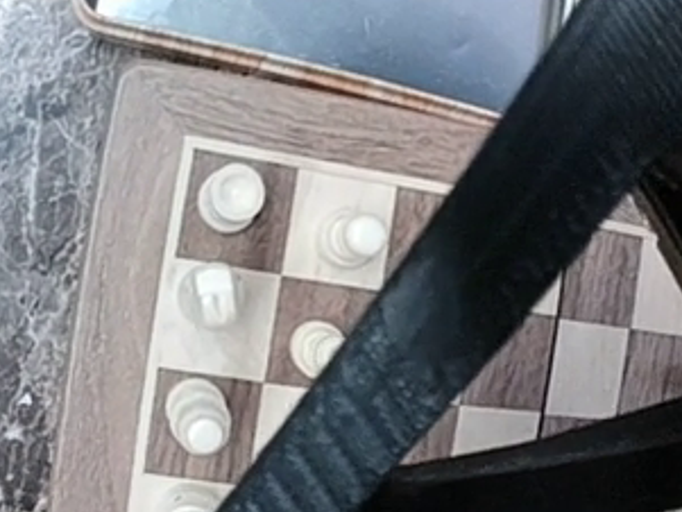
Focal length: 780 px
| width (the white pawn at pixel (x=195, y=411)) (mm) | 18 |
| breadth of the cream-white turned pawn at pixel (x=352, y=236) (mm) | 18 |
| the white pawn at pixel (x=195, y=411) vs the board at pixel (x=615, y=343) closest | white pawn |
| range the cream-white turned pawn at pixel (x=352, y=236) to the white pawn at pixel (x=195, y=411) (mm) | 66 |
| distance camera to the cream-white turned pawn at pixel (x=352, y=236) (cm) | 22.0 |
